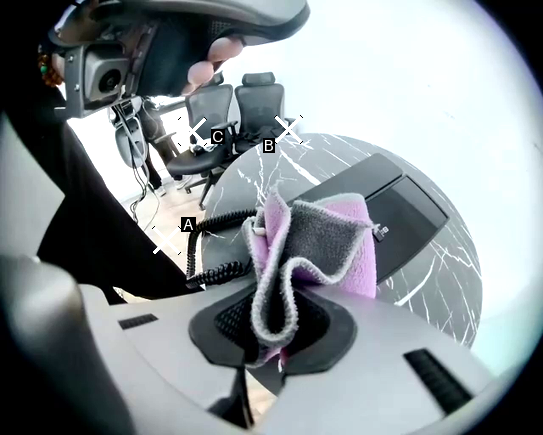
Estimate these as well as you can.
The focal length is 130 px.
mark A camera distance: 98.9 centimeters
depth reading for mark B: 118.6 centimeters
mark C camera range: 108.1 centimeters
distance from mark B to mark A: 162.5 centimeters
